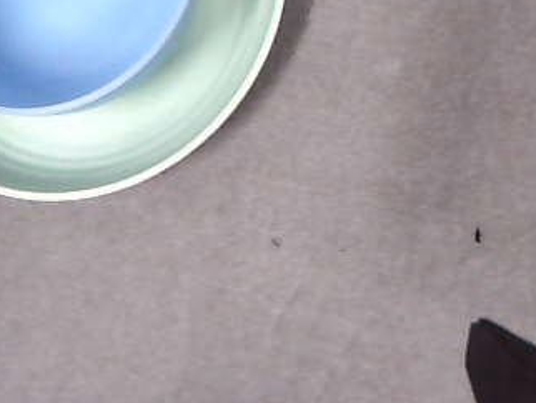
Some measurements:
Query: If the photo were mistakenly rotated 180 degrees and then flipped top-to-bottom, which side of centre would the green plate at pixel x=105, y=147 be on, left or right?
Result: right
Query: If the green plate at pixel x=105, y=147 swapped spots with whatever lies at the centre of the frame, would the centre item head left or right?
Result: left
